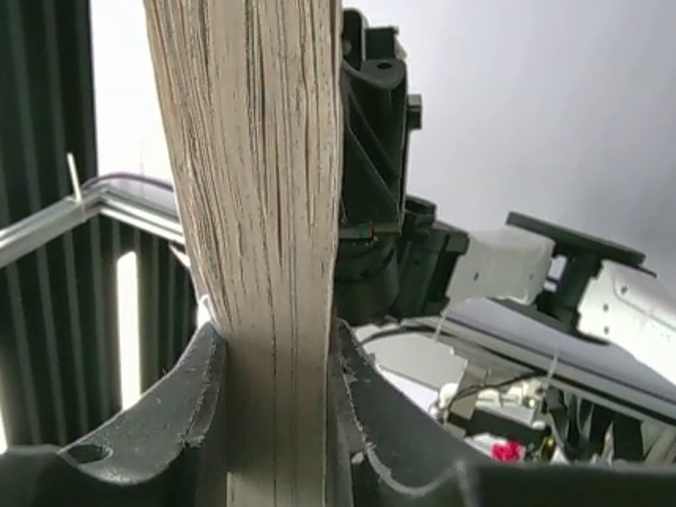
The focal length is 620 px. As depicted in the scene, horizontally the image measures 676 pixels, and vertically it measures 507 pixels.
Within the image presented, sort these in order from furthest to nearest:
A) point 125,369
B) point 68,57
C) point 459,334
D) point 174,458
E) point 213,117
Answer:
point 125,369, point 68,57, point 459,334, point 213,117, point 174,458

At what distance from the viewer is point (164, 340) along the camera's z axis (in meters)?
3.15

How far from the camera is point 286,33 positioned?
10.1 cm

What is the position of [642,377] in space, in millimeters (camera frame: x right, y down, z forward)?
(354, 144, 740)

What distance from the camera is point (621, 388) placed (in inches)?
29.28

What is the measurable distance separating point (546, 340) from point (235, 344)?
69.1 centimetres

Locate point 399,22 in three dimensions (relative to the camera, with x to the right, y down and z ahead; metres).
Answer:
(0.065, -0.246, 0.657)

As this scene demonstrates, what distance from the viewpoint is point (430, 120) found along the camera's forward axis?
0.69 m

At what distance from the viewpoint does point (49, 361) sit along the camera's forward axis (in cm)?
266.0

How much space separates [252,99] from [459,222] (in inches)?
25.72

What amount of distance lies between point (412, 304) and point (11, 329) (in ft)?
7.87

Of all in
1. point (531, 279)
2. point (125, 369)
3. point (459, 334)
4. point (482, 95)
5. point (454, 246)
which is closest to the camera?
point (454, 246)

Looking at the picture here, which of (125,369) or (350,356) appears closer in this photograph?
(350,356)

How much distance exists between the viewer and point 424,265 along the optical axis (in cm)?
42.6

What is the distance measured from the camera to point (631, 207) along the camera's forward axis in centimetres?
65.1

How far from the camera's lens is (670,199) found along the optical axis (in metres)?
0.63

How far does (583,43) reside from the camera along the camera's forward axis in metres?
0.60

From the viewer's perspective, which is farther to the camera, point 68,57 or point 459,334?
point 68,57

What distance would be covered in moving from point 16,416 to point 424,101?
8.348 feet

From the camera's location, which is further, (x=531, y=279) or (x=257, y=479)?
(x=531, y=279)

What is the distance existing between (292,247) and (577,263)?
1.640ft

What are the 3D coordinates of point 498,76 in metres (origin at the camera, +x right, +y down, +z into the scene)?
(0.165, -0.183, 0.644)

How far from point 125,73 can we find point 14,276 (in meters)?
1.78
